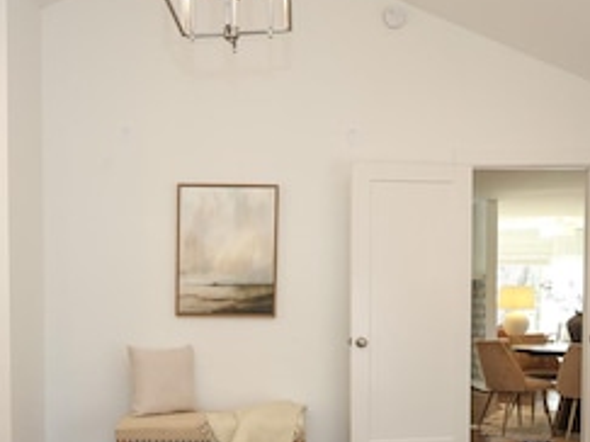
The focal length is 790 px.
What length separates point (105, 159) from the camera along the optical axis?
200 inches

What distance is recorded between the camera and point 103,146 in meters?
5.08

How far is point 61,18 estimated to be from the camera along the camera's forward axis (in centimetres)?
514

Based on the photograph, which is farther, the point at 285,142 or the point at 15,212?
the point at 285,142

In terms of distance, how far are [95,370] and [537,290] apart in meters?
8.37

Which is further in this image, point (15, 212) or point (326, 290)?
point (326, 290)

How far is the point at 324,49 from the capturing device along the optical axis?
5308 millimetres

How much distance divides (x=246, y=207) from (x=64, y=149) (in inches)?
48.6

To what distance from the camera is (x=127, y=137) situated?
5098 millimetres

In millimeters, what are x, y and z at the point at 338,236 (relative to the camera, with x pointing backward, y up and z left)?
(-5190, -118, -268)

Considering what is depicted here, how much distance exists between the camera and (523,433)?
6.93m

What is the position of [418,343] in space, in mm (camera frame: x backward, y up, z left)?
(-5001, -785, -767)

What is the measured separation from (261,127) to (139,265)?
119cm

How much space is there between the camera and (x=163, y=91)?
5159 mm

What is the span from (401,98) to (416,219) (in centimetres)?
82

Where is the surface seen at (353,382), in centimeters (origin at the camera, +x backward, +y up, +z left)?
(-483, -101, -35)

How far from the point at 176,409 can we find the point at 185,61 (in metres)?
2.23

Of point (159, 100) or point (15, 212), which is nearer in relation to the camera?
point (15, 212)

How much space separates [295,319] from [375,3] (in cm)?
209

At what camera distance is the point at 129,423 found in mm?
4413

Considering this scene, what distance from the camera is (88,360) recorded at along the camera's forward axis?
16.1 ft
